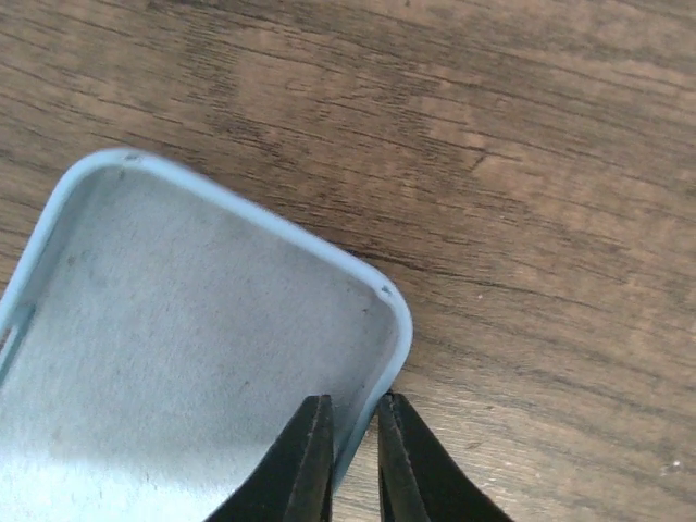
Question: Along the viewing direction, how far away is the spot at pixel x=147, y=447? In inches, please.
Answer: around 3.9 in

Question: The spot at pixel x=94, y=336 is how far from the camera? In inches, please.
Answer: around 3.7 in

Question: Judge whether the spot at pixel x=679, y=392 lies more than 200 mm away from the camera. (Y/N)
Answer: N

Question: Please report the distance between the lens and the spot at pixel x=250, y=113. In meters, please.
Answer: around 0.090 m

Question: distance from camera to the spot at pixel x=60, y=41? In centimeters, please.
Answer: around 8.6 cm

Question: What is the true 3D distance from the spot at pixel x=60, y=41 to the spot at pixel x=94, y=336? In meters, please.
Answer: around 0.062 m

